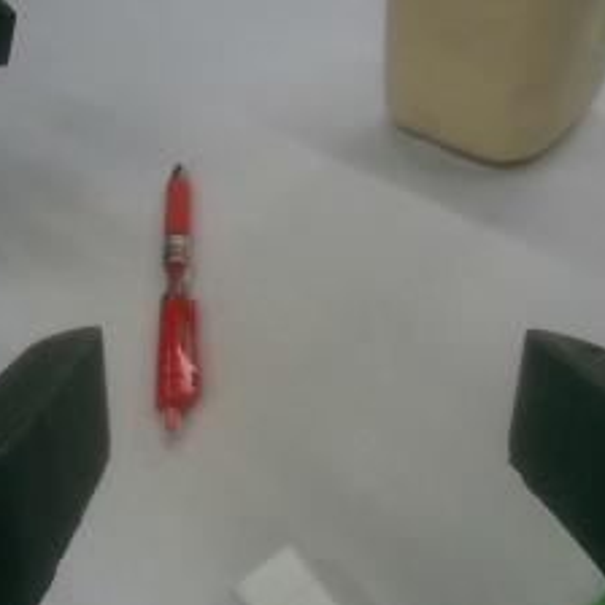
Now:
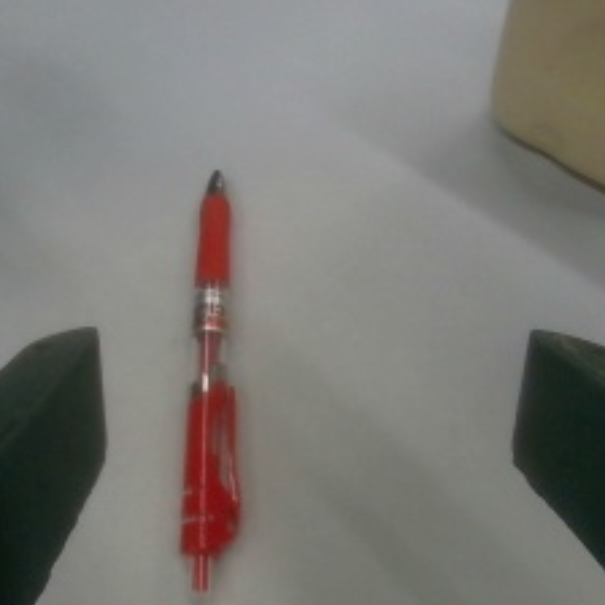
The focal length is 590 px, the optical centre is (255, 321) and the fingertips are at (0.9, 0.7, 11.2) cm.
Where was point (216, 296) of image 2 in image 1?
[180, 240]
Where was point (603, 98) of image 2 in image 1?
[455, 84]
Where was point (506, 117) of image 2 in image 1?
[396, 114]
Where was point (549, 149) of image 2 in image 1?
[429, 133]
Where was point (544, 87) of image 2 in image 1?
[416, 83]
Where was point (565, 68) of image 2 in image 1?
[427, 66]
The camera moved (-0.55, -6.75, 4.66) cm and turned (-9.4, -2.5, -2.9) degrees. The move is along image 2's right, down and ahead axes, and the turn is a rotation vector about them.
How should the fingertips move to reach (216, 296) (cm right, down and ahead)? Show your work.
Match in image 1: (180, 240)
Lens distortion: small
With the camera's turn undone = (180, 240) rotated by (9.4, 2.5, 2.9) degrees = (211, 136)
Parallax in y = 136 - 296 = -160 px
Pixels from centre = 136 - 321 = -185 px
Depth = (focal length × move down - pixels from centre × move ahead) / parallax = (590 × (-6.75) - (-185) × 4.66) / (-160) = (-3982.5 - (-862.1)) / (-160) = -3120.4 / (-160) = 19.5 cm
Right of the camera = (x - centre x) × depth / focal length = (216 - 255) × 19.5 / 590 = -1.3 cm
Down from the camera = (y - centre y) × depth / focal length = (296 - 321) × 19.5 / 590 = -0.8 cm
From the fingertips = (right, down, depth) - fingertips = (-1.3, -0.8, 19.5) - (0.9, 0.7, 11.2) = (-2.2, -1.5, 8.3) cm
Is that point where the fingertips would close? no
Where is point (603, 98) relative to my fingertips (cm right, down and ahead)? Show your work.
Match in image 1: (455, 84)
Lens distortion: small
With the camera's turn undone = (455, 84) rotated by (9.4, 2.5, 2.9) degrees = (518, -30)
Parallax in y = -30 - 98 = -128 px
Pixels from centre = -30 - 321 = -351 px
Depth = (focal length × move down - pixels from centre × move ahead) / parallax = (590 × (-6.75) - (-351) × 4.66) / (-128) = (-3982.5 - (-1635.66)) / (-128) = -2346.84 / (-128) = 18.3 cm
Right of the camera = (x - centre x) × depth / focal length = (603 - 255) × 18.3 / 590 = 10.8 cm
Down from the camera = (y - centre y) × depth / focal length = (98 - 321) × 18.3 / 590 = -6.9 cm
From the fingertips = (right, down, depth) - fingertips = (10.8, -6.9, 18.3) - (0.9, 0.7, 11.2) = (9.9, -7.6, 7.1) cm
Is that point where the fingertips would close? no
